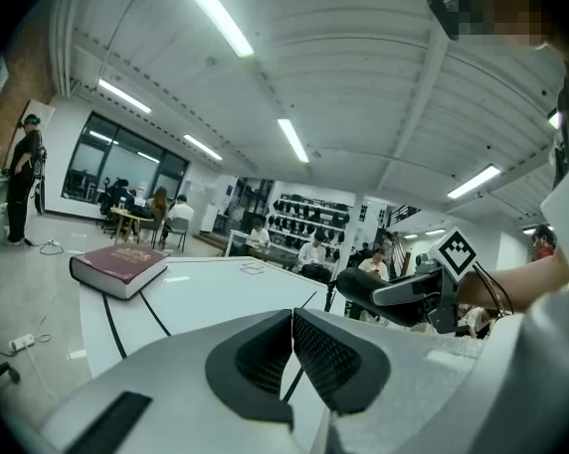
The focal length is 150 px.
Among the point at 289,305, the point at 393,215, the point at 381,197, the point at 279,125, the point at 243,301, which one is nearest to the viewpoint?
the point at 243,301

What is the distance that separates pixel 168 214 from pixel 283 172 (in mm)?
3314

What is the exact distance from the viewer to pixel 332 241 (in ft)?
11.588

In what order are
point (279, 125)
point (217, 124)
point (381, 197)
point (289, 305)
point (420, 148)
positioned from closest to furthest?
point (289, 305)
point (420, 148)
point (279, 125)
point (217, 124)
point (381, 197)

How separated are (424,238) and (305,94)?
597.7 cm

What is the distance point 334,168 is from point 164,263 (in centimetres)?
392.4

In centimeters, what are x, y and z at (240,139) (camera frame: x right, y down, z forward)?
(-112.0, -219.4, 342.3)

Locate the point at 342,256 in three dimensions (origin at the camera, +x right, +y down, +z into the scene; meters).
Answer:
(1.457, 0.749, 3.560)

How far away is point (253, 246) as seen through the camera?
8.626 ft

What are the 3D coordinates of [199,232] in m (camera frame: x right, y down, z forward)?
(-3.179, 0.207, 5.240)

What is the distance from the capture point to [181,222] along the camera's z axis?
281.5 centimetres

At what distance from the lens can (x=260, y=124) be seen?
2674 mm

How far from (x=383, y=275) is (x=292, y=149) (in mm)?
3208

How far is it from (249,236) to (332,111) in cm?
262.3

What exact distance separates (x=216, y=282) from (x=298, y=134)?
307.3 cm

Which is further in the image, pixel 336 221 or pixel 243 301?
pixel 336 221

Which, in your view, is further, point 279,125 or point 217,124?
point 217,124

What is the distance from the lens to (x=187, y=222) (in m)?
2.903

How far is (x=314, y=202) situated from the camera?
3818 mm

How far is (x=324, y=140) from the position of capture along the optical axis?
266.2 centimetres

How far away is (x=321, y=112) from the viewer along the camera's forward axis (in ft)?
6.461

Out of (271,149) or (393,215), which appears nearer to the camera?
(271,149)

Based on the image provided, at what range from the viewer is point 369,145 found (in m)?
2.313
